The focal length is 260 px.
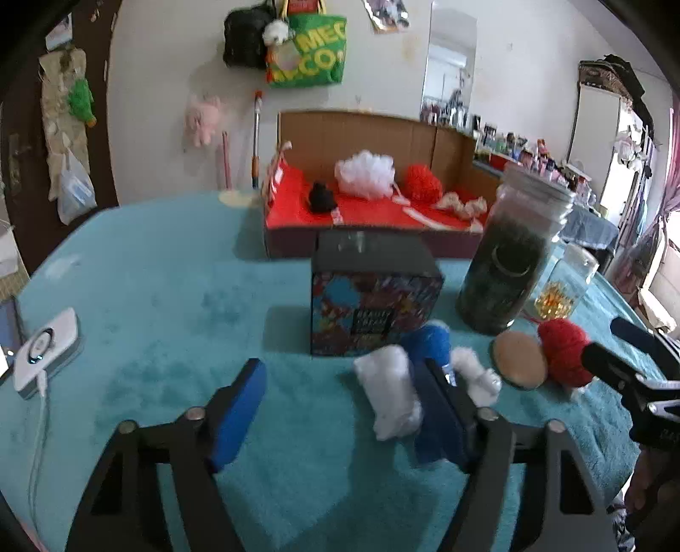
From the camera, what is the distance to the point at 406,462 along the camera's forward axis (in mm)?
109

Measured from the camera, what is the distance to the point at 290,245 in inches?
8.95

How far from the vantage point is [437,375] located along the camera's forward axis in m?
0.094

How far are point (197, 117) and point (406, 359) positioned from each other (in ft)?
4.386

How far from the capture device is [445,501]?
0.091 m

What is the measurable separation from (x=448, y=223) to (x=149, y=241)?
411 mm

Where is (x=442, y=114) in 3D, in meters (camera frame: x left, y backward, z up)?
(-0.547, -1.075, 0.972)

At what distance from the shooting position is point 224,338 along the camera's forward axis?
16.3 cm

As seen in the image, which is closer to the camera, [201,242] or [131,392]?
[131,392]

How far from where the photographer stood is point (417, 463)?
0.108 meters

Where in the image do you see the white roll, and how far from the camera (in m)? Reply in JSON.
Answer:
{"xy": [389, 391], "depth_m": 0.116}

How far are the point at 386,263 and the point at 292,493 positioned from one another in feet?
0.400

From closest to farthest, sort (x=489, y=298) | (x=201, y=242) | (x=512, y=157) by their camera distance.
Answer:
1. (x=489, y=298)
2. (x=201, y=242)
3. (x=512, y=157)

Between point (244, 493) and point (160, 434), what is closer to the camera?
point (160, 434)

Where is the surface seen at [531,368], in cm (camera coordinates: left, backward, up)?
(-14.2, -15.0, -5.5)

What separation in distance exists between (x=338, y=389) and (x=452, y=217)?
1.133 ft

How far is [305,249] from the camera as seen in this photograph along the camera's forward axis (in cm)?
23.3

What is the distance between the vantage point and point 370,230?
22.2 cm
